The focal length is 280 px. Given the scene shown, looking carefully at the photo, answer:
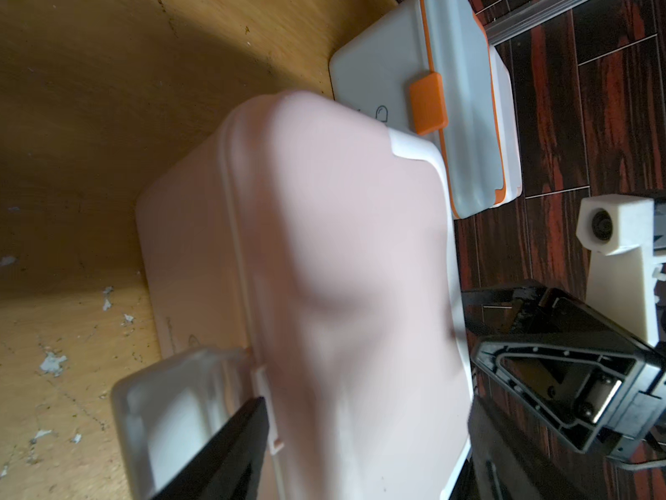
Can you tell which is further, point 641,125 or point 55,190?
point 641,125

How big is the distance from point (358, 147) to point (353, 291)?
56 millimetres

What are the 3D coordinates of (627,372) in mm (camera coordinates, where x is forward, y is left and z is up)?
(138, -165, -64)

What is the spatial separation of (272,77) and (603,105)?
0.60 metres

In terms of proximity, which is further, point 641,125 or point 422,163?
point 641,125

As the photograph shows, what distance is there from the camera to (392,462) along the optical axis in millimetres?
118

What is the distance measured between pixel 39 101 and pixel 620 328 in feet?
1.17

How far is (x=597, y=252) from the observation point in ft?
0.53

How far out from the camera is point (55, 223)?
0.17 metres

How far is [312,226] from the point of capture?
9.9 centimetres

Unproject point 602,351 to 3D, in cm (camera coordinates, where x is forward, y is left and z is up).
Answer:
(14.2, -15.3, -5.4)

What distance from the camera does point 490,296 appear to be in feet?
0.78

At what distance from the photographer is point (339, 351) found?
10.3 centimetres

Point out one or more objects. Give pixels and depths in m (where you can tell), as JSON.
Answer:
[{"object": "clear side latch", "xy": [179, 411]}, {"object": "lid", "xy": [344, 260], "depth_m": 0.108}]

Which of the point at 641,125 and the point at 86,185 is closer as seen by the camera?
the point at 86,185

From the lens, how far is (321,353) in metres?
0.10

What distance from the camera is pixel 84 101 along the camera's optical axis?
18.5cm

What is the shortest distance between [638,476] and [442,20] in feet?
2.58
